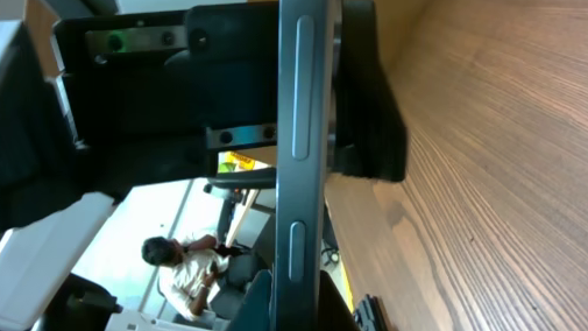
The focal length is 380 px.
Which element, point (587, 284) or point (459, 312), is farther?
point (459, 312)

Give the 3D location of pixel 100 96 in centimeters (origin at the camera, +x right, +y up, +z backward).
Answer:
(-7.7, 2.8, -14.9)

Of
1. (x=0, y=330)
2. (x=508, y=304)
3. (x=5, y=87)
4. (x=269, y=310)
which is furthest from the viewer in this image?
(x=508, y=304)

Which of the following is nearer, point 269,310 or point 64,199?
point 269,310

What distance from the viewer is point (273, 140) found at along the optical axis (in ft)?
0.550

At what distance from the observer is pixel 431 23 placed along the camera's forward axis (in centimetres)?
70.9

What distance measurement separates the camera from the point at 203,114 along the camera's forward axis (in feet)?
0.516

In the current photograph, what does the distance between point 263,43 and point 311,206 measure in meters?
0.094

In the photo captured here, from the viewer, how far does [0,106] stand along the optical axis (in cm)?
10.0

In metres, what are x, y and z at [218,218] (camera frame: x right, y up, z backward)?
(-0.501, -0.350, -2.530)

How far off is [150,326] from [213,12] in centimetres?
35.5

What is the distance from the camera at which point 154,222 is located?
3.001 meters

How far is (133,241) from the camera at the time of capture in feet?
9.824

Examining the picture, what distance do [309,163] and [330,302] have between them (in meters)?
0.030

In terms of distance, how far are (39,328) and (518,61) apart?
1.948 ft

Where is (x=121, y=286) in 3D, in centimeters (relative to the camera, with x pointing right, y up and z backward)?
(-135.9, -94.9, -301.3)

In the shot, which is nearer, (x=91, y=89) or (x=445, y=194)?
(x=91, y=89)

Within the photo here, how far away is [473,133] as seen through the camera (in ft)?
1.655

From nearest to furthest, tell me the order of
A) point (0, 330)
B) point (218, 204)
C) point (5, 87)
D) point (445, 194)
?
point (5, 87) < point (0, 330) < point (445, 194) < point (218, 204)

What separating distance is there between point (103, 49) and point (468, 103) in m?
0.510

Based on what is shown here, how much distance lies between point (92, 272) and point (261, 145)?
3318 millimetres

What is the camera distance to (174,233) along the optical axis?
3.010 metres

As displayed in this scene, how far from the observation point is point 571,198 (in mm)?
354
